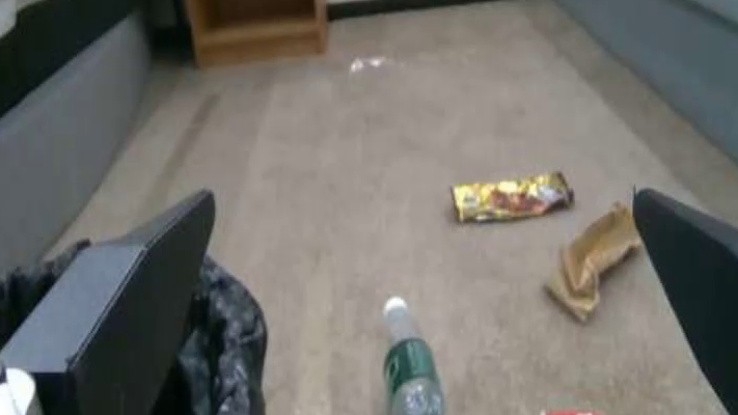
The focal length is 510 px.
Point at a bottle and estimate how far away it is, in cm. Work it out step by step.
Position in the image: (408, 371)
Opposite edges: (384, 374), (434, 368)
Span in pixels = √((434 - 384)² + (374 - 368)²) = 50 px
True span ≈ 5.7 cm
Depth = focal length × true span / span in pixels = 510 × 5.7 / 50 = 58.1 cm
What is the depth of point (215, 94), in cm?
141.6
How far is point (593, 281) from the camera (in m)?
0.67
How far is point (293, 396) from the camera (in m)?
0.61
